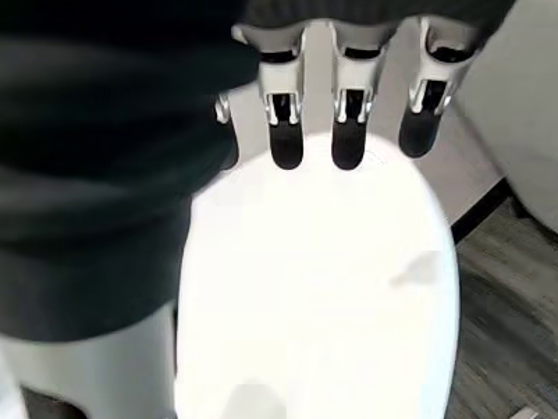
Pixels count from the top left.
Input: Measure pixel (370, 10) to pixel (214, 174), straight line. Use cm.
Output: Roughly 3.6 cm.
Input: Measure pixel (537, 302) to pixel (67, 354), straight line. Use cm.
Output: Roughly 87.4 cm.
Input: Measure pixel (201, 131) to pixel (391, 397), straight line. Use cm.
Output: Roughly 16.8 cm.
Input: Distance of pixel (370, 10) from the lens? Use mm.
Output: Maybe 73 mm.
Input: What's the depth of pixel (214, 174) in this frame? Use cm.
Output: Depth: 6.8 cm.
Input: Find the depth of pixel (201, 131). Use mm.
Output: Estimated at 62 mm.
